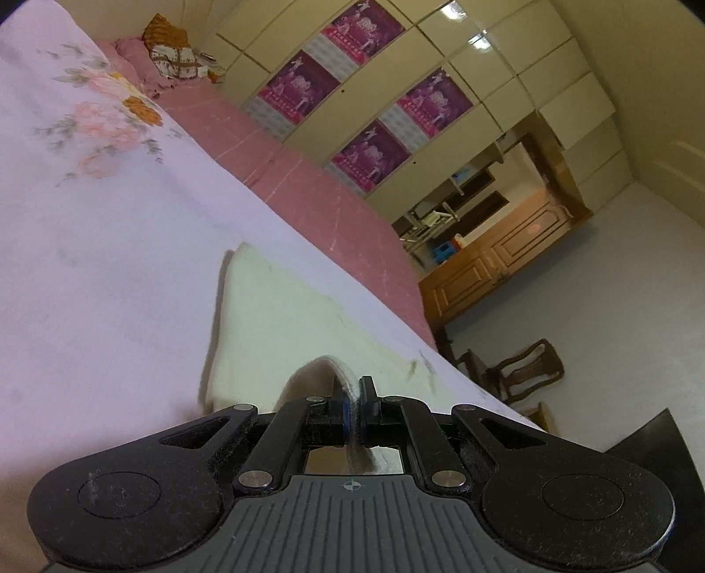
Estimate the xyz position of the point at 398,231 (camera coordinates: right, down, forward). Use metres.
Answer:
(0.445, -0.736, 3.133)

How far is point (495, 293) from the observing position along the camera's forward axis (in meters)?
3.169

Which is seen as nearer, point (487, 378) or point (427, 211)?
point (487, 378)

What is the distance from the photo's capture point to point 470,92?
1.962 meters

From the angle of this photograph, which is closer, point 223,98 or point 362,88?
point 223,98

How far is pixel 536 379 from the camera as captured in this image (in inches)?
90.98

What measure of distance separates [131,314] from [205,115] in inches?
54.90

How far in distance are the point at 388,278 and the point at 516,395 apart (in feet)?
5.631

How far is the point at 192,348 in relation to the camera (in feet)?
0.543

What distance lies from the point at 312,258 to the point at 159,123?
21.4 centimetres

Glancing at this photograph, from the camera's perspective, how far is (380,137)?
7.266 ft

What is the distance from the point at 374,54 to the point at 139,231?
2350mm

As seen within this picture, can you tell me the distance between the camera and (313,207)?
1265mm

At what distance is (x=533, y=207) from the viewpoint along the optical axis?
3.065 m

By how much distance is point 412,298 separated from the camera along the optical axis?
1558mm

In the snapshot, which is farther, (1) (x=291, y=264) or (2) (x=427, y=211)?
(2) (x=427, y=211)

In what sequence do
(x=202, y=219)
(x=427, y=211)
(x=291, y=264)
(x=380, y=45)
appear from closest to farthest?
(x=202, y=219)
(x=291, y=264)
(x=380, y=45)
(x=427, y=211)

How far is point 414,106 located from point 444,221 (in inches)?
120.47

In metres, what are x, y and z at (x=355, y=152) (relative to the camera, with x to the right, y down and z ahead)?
(0.019, -1.149, 2.282)

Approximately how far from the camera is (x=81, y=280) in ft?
0.415

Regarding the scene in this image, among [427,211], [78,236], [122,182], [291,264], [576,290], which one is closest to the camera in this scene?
[78,236]

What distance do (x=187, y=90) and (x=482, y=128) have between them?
6.767 feet

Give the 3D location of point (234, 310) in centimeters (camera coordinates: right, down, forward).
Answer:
(-7.7, 0.2, 20.7)
